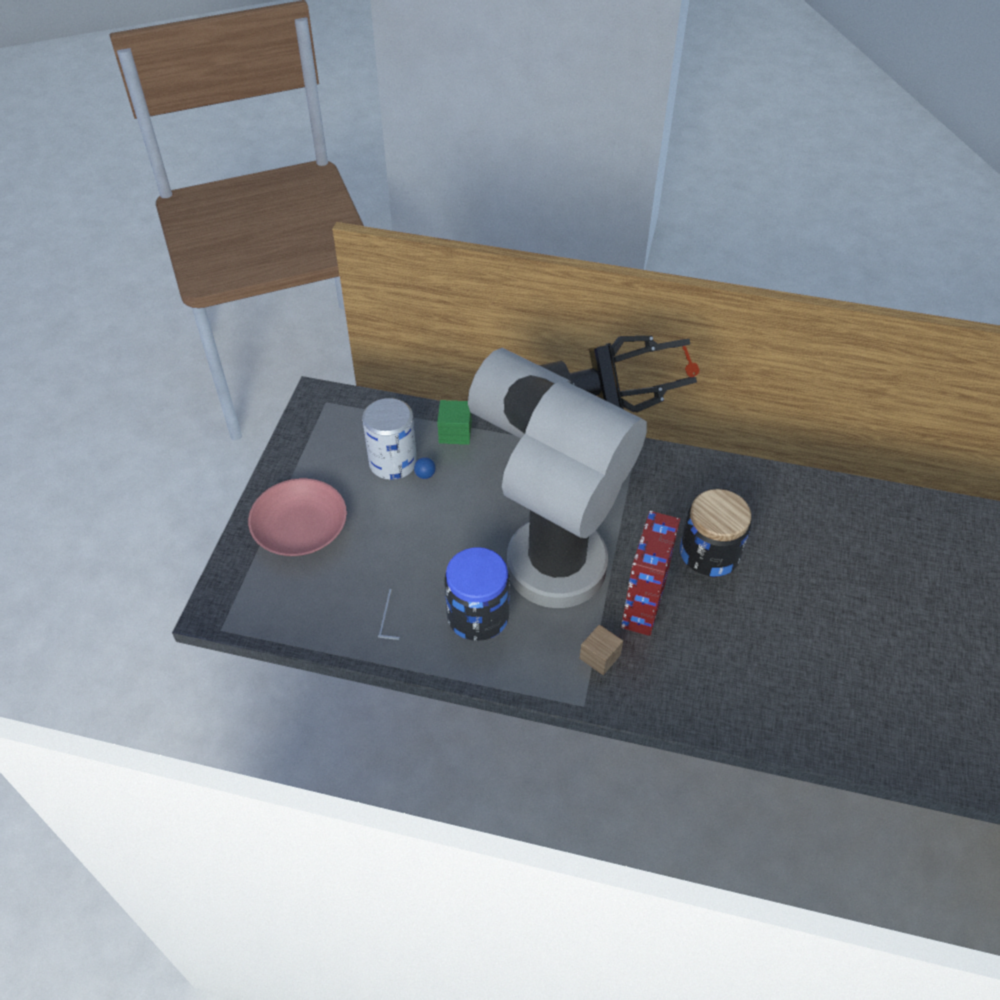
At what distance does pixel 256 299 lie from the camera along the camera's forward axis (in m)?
2.936

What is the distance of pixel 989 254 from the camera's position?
120.73 inches

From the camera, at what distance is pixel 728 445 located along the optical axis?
1.965 metres

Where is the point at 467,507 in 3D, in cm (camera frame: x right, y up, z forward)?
(-4.9, -1.1, 157.0)

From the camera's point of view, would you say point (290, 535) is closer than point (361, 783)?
Yes

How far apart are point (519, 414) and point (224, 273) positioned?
1129 mm

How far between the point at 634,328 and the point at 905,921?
1.177 metres

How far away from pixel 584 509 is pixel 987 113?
108.59 inches

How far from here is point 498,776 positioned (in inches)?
81.19

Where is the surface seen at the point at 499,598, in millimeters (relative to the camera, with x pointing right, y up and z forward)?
(-1, -128, 1363)

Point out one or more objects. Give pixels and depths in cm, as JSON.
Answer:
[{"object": "box", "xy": [649, 572], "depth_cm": 132.2}, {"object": "cube", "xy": [454, 422], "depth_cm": 161.1}]

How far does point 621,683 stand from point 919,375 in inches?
30.60

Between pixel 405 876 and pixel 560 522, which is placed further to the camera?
pixel 560 522

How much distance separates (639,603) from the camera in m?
1.382

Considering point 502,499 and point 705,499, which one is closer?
point 705,499

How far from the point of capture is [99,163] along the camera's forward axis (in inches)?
131.40

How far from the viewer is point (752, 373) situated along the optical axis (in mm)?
1814

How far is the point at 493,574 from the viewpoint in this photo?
4.473ft
